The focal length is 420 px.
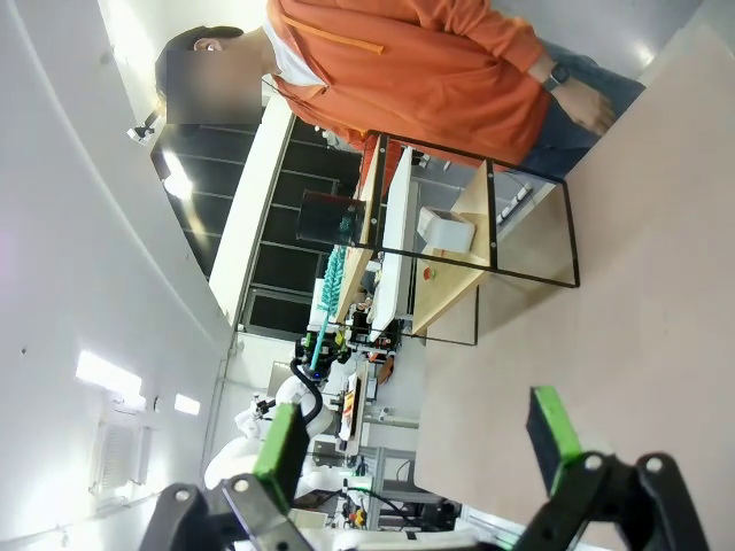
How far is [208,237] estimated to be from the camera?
4598mm

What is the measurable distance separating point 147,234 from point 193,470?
9.869ft

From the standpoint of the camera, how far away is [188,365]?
13.184ft

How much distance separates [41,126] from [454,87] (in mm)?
1895

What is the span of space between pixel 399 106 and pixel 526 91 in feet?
0.78

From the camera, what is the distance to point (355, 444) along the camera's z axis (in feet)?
7.68

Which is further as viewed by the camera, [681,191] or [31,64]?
[31,64]

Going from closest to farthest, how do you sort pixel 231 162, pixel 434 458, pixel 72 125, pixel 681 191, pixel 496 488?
pixel 681 191
pixel 496 488
pixel 434 458
pixel 72 125
pixel 231 162

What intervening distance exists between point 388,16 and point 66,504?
114.22 inches

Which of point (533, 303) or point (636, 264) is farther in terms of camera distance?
point (533, 303)

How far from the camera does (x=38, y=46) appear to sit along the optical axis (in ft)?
3.97

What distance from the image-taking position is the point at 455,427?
1.05 m

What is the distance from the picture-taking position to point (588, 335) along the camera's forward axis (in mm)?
541

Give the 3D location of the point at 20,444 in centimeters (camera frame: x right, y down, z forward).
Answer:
(-175.1, 80.6, 152.6)

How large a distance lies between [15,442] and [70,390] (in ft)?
1.88

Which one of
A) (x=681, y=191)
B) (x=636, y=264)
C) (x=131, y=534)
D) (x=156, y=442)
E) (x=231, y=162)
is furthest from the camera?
(x=231, y=162)

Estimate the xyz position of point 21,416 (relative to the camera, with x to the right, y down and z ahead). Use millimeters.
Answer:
(-1730, 652, 1560)

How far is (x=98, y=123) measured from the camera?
1.91 metres

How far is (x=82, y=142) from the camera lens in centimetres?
181.4

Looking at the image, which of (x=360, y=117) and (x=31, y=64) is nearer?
(x=360, y=117)

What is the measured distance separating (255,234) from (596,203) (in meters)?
4.41

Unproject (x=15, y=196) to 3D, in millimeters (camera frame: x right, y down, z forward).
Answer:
(-1569, -418, 1409)

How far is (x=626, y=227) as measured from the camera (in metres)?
0.48
